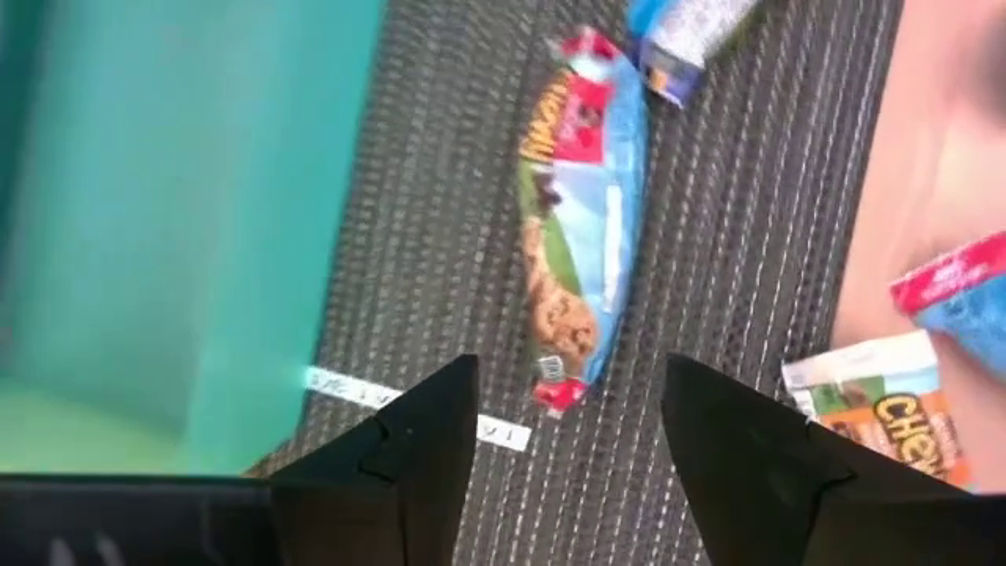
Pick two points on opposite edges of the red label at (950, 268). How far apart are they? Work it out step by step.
True size ≈ 1.2 cm
Edge pixels: (944, 255), (960, 290)
Size in the image = √((960 − 944)² + (290 − 255)²) = 38 px
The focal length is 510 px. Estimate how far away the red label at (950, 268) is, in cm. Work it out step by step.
Distance = focal length × true size / size in the image = 510 × 1.2 / 38 = 16.1 cm
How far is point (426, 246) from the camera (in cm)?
20.3
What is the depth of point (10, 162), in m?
0.237
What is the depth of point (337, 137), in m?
0.208
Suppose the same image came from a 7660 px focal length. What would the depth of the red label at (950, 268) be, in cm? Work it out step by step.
Distance = focal length × true size / size in the image = 7660 × 1.2 / 38 = 241.9 cm
